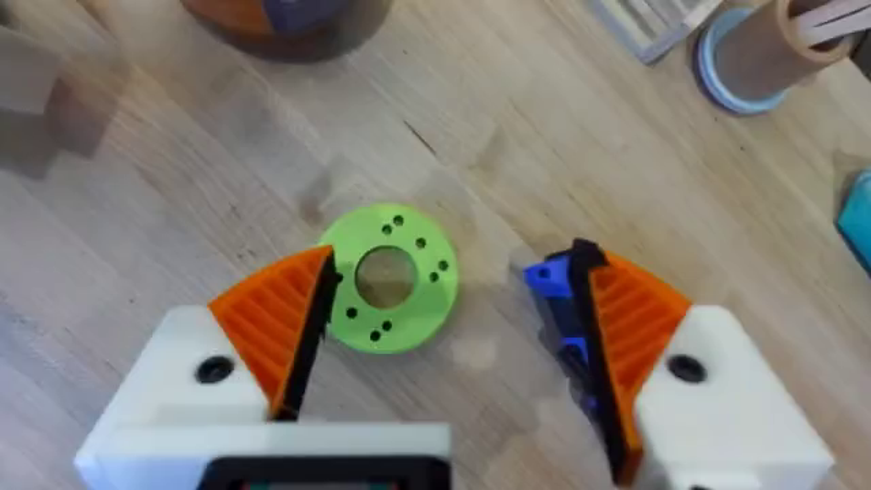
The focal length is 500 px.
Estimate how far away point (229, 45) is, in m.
0.30
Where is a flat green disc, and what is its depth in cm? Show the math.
Pixel: (388, 278)
Edges: (385, 205), (397, 351)
Size in pixels = sqrt((397 - 385)^2 + (351 - 205)^2) = 146 px
True size: about 8.6 cm
Distance from the camera = focal length * true size / size in pixels = 500 * 8.6 / 146 = 29.5 cm
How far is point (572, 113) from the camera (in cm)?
34.9
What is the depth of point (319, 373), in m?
0.30
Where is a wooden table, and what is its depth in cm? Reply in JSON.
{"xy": [138, 178], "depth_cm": 28.5}
